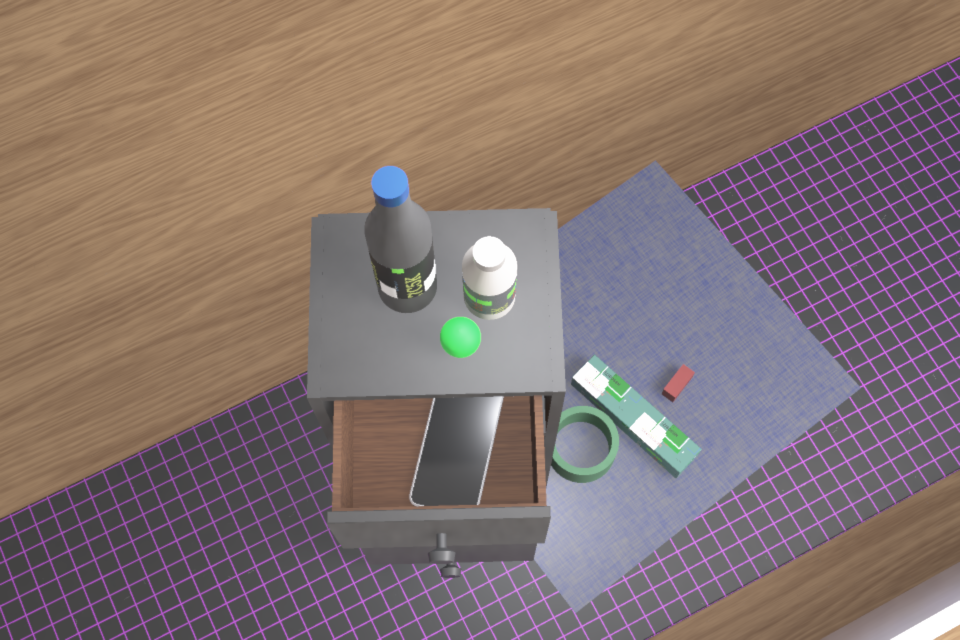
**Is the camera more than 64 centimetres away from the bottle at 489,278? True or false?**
true

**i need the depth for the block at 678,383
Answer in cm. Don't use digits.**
one hundred sixty-seven centimetres

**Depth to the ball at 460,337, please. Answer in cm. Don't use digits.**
one hundred seventeen centimetres

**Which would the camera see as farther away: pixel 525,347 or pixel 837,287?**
pixel 837,287

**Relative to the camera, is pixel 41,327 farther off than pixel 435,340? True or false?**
true

